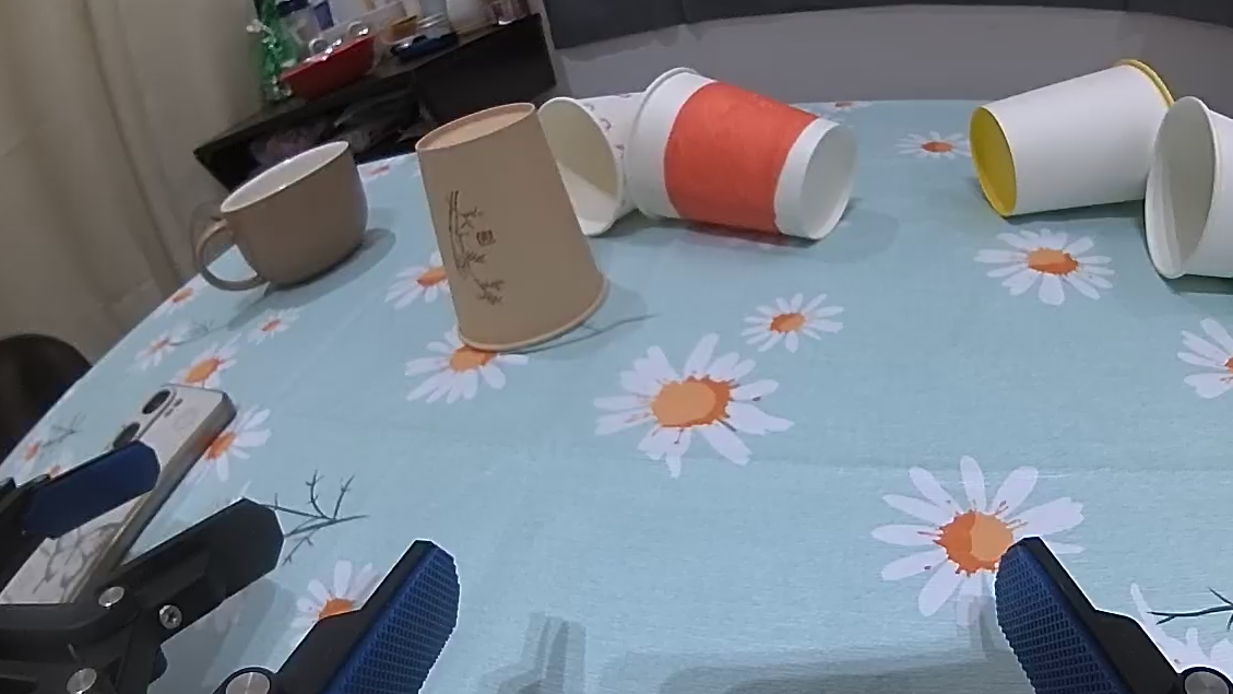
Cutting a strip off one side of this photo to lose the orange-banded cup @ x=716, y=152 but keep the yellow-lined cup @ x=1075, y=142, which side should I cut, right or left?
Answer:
left
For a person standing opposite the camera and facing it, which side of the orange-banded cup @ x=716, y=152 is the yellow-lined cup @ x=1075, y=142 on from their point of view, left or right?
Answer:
left
